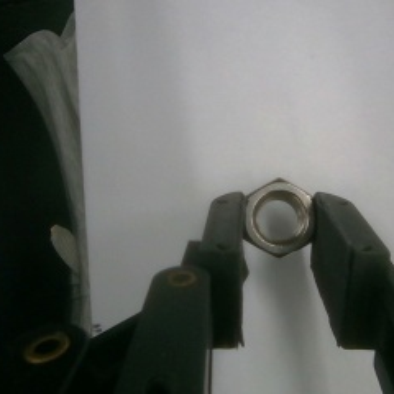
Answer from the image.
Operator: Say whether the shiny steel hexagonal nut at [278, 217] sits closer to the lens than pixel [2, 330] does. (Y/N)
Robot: Y
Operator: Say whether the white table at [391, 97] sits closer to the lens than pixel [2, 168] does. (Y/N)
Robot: Y
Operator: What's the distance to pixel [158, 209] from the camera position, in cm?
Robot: ~13.2 cm
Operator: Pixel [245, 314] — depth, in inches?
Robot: ~4.8 in
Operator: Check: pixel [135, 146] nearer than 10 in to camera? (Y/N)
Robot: Y
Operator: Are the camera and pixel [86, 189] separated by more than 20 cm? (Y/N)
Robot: N
